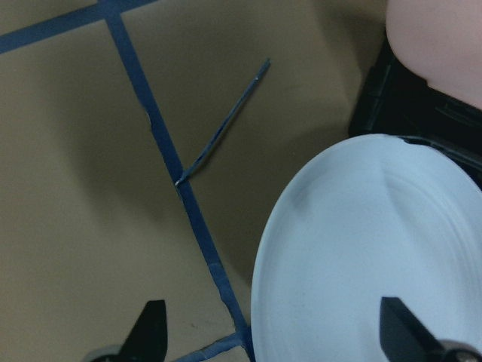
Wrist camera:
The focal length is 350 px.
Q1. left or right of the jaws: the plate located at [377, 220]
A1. Looks like right.

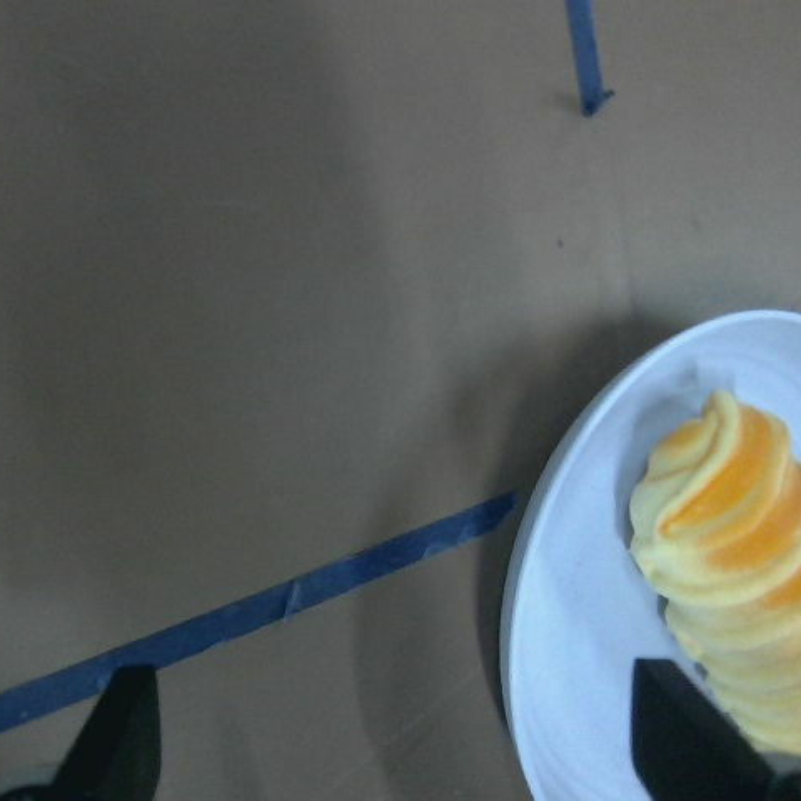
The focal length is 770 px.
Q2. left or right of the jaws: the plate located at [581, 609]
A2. Looks like right.

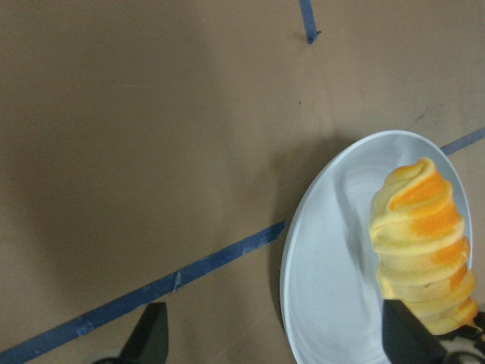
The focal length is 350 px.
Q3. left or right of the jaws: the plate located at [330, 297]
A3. Looks like right.

